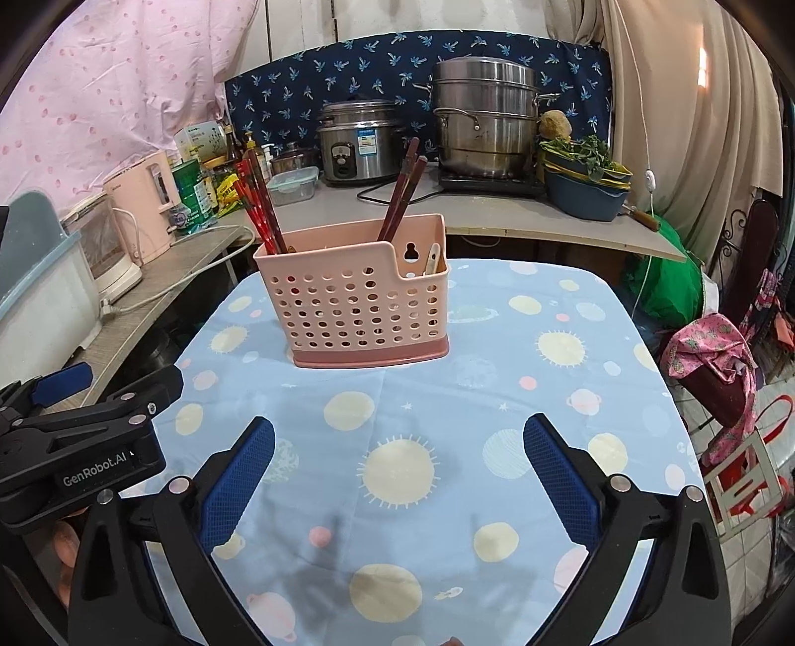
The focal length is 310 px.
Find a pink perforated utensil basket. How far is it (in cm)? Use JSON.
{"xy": [354, 301], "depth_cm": 29.6}
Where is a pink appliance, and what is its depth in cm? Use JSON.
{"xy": [153, 191], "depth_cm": 49.2}
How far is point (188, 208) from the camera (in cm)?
64.1
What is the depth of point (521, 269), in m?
0.486
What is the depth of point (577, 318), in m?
0.380
